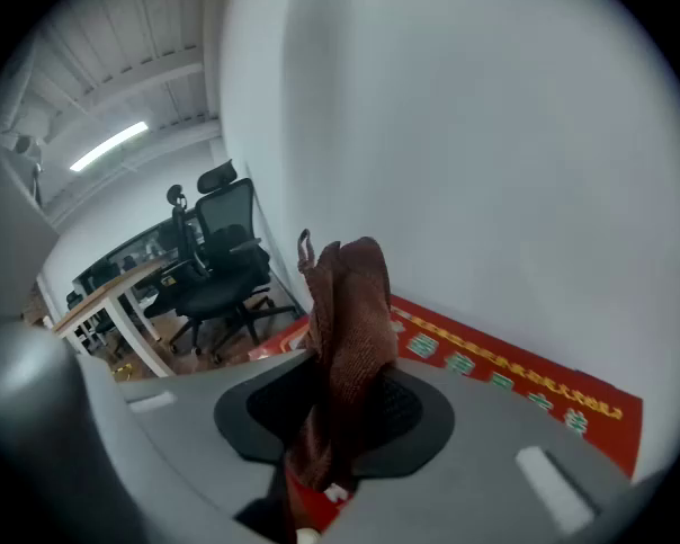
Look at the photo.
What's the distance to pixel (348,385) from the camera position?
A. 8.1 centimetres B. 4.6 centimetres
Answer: A
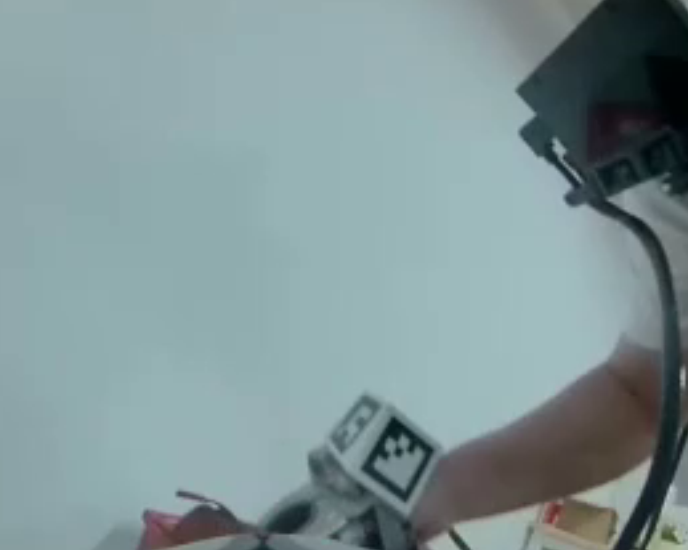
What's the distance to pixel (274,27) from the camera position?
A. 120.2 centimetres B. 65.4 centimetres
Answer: B
